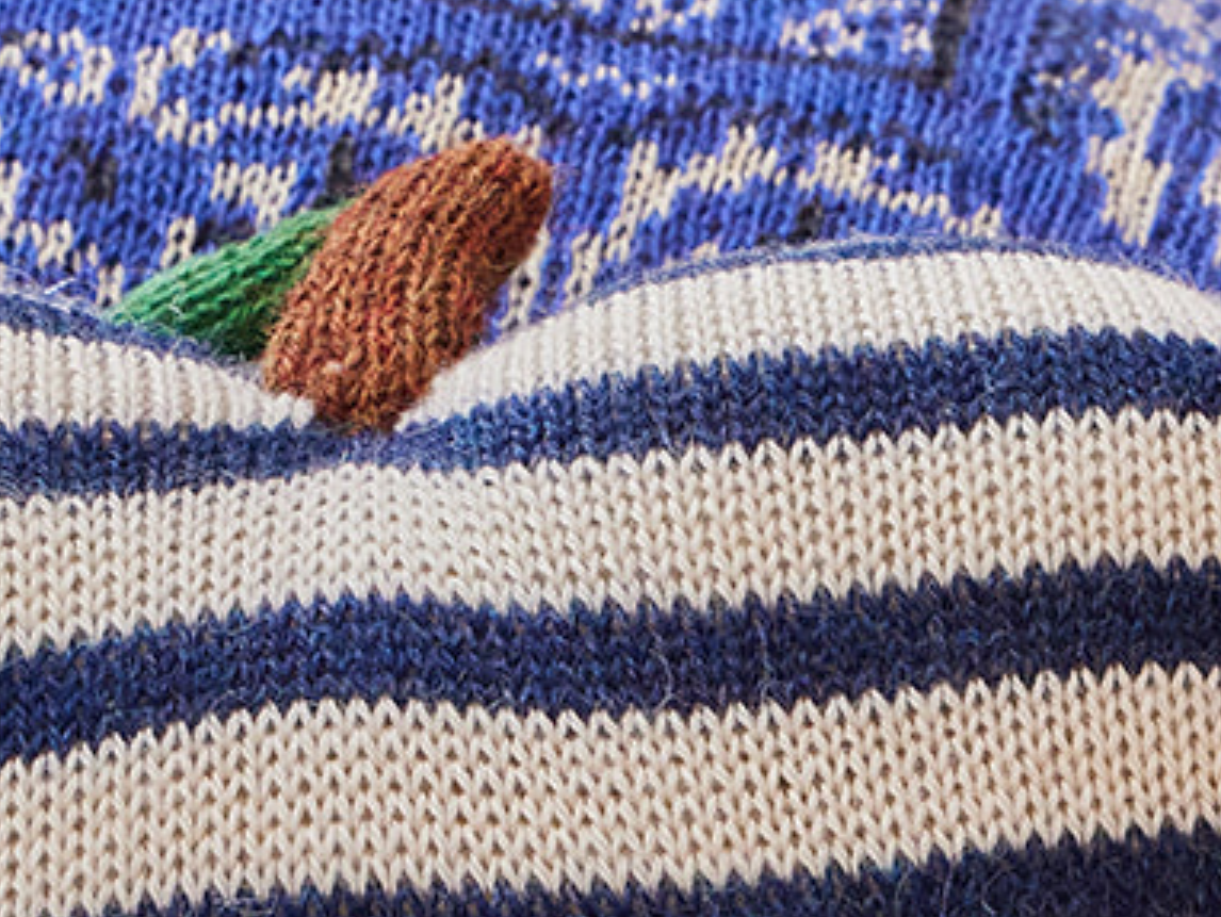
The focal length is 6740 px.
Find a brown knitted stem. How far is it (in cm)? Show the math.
Location: (407, 282)
Edge pixels: (311, 400), (519, 145)
Apparent size = √((519 − 311)² + (400 − 145)²) = 329 px
Real size ≈ 4.7 cm
Depth = focal length × real size / apparent size = 6740 × 4.7 / 329 = 96.3 cm
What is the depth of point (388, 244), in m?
0.963
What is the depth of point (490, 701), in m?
0.893
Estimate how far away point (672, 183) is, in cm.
104.5
